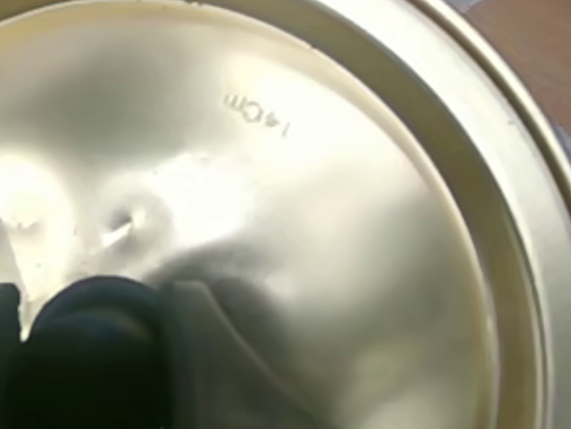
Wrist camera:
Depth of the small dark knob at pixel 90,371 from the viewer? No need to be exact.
Looking through the camera, the small dark knob at pixel 90,371 is about 11 cm away.
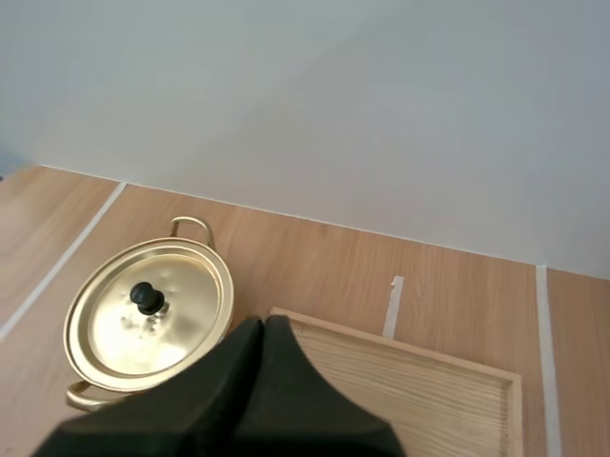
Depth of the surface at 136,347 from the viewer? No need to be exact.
Looking through the camera, the surface at 136,347 is about 35 cm away.
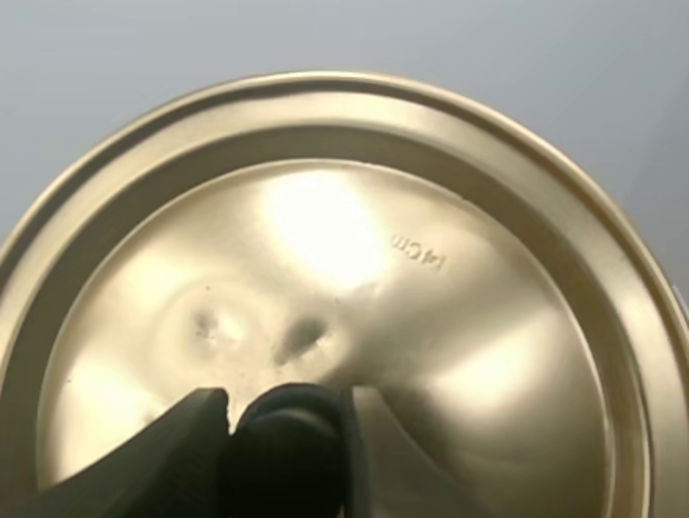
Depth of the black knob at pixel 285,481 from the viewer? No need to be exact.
Looking through the camera, the black knob at pixel 285,481 is about 11 cm away.
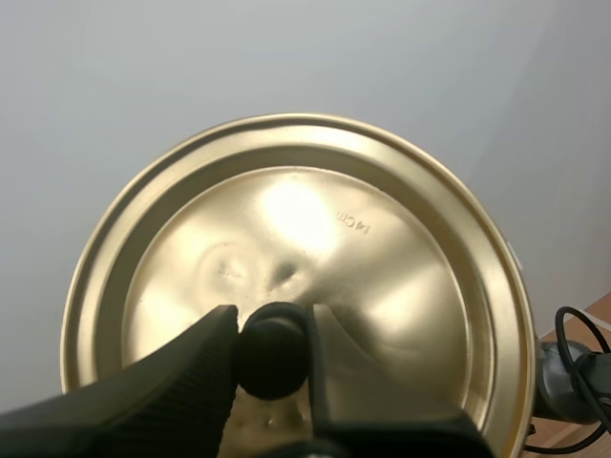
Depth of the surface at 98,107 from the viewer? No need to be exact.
Looking through the camera, the surface at 98,107 is about 39 cm away.
